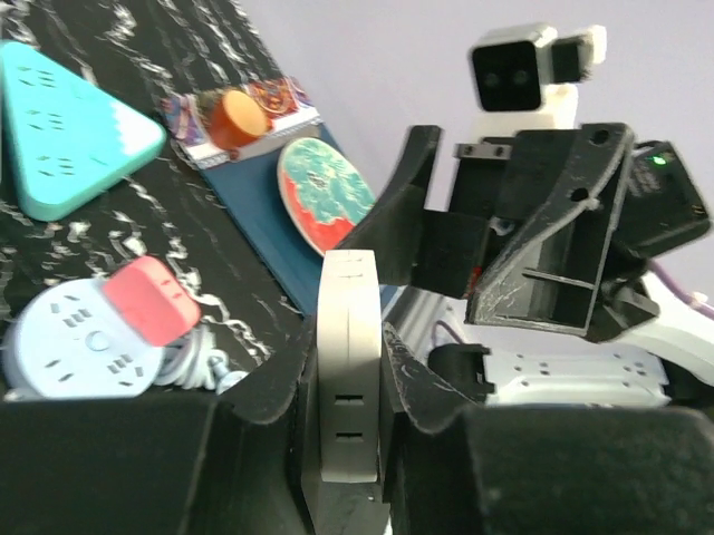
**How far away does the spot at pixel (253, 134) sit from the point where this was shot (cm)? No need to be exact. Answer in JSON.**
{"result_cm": 51}

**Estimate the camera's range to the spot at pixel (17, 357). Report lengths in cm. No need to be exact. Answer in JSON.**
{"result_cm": 28}

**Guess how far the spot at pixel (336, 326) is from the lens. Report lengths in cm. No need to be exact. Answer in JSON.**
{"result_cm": 11}

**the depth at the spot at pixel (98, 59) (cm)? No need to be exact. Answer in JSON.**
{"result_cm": 45}

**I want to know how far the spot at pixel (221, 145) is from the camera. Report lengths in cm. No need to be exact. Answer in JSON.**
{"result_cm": 53}

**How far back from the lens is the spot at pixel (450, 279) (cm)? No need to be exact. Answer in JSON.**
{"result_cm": 26}

